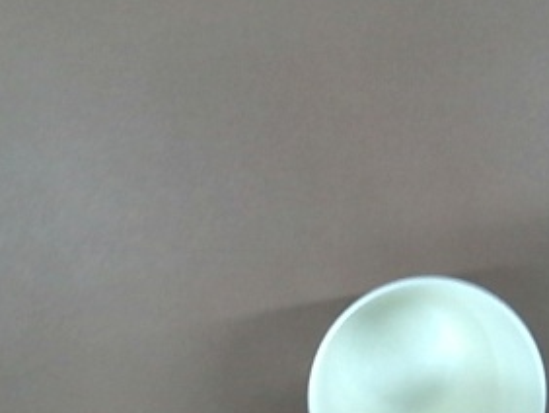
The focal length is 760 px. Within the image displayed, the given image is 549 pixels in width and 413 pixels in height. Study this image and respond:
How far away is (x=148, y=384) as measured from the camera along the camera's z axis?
325mm

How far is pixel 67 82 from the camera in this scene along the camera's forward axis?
330mm

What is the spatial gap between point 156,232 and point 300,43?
0.10 metres

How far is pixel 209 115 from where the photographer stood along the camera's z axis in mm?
327

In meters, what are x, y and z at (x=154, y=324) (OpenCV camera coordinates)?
(-0.051, 0.051, 0.325)

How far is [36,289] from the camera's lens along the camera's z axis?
1.077 ft

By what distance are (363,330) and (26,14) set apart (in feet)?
0.64

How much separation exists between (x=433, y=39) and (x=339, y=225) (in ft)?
0.29

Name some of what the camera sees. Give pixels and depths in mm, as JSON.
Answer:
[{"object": "cup", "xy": [429, 392], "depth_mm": 317}]

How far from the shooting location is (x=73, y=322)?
0.33 m

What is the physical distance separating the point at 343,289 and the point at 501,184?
8.2cm

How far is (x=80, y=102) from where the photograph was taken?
0.33 metres

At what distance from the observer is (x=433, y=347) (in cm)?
31.7

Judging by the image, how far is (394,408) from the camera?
0.32 meters

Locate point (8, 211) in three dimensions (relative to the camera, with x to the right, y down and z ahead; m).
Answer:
(-0.112, 0.003, 0.330)
